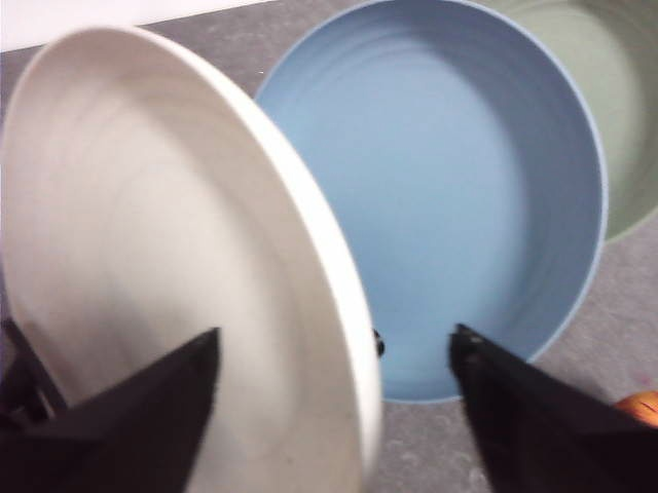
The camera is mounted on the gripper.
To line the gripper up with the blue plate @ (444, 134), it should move 2.1 inches to the right and 1.7 inches up.
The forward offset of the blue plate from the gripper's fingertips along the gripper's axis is 5.0 inches.
